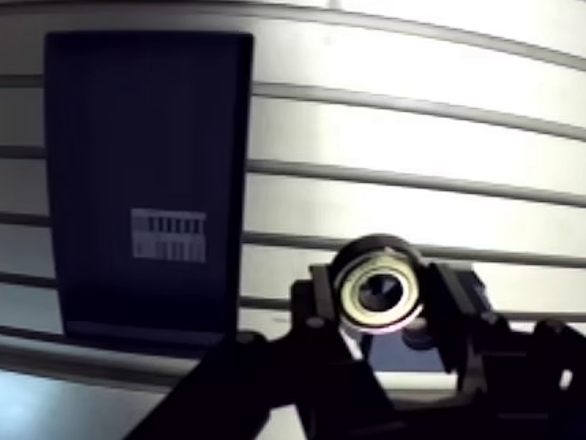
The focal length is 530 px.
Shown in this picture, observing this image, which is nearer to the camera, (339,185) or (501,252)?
(339,185)

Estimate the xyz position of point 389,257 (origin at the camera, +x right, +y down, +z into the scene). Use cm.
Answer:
(3.2, 1.3, 17.4)

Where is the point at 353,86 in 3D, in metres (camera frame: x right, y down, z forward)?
(0.037, -0.083, 0.319)

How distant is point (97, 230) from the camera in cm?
34.0

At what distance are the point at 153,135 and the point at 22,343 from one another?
0.700 feet

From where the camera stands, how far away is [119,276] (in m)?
0.352

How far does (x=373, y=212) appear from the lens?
0.350 m

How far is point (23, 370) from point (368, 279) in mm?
333

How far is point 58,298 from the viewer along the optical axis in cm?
33.2

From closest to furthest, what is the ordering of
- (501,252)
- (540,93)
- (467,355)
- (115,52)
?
(467,355) < (115,52) < (540,93) < (501,252)

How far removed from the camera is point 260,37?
1.007 feet

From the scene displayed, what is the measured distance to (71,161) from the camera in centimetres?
32.3

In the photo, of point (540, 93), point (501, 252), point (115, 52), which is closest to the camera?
point (115, 52)

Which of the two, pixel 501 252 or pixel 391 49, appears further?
pixel 501 252

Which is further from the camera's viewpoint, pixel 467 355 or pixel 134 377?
pixel 134 377

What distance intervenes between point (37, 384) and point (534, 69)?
44.7 cm

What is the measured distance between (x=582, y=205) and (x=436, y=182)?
125 millimetres

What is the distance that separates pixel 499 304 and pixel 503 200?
0.085 metres

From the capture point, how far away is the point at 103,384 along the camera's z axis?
0.383 meters

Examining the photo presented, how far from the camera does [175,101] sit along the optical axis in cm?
31.3

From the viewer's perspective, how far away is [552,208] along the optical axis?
0.353 m

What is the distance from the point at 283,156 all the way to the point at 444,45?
12.6 centimetres

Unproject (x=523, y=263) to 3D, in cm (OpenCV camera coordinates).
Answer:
(17.5, 3.2, 37.1)
